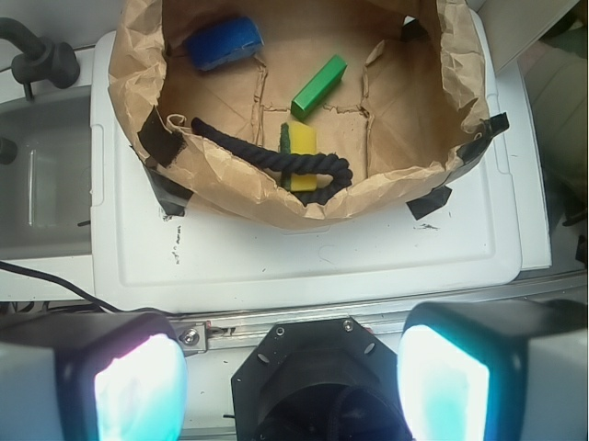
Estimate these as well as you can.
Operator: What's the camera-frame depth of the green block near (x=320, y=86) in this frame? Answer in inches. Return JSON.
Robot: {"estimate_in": 10.4}
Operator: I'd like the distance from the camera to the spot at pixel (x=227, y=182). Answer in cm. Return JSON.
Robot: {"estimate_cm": 16.5}
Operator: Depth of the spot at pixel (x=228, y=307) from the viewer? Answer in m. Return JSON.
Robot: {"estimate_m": 0.281}
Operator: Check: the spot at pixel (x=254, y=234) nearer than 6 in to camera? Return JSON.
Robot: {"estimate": false}
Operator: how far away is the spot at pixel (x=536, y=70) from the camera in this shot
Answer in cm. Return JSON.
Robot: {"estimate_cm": 40.9}
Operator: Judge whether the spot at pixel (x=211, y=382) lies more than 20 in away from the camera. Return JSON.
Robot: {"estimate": false}
